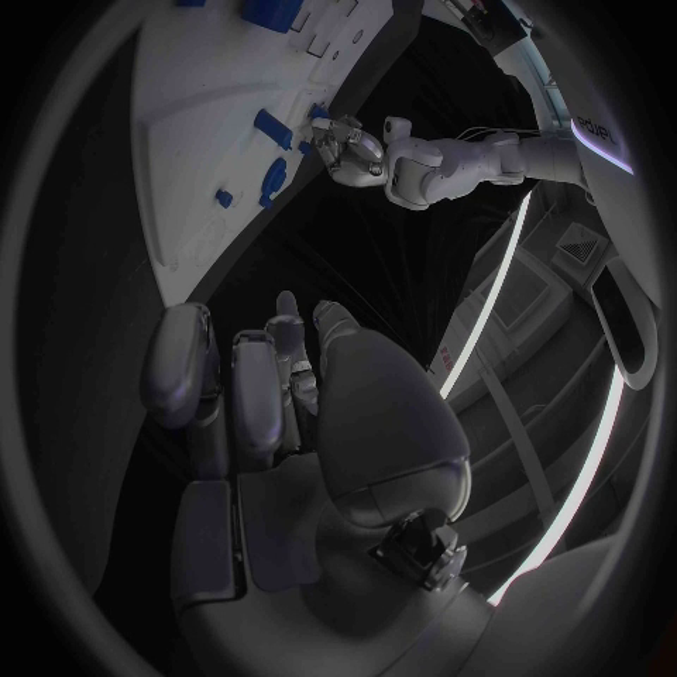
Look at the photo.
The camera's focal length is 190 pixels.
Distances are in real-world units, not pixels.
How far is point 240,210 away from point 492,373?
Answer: 221.5 cm
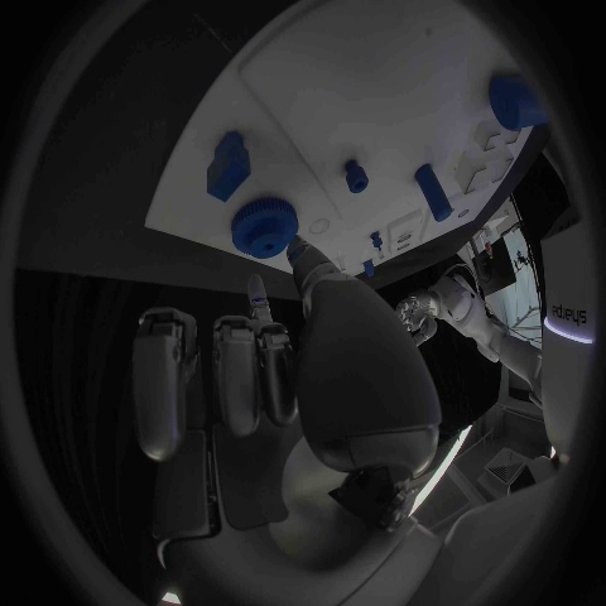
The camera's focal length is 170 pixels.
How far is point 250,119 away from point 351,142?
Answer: 5.9 cm
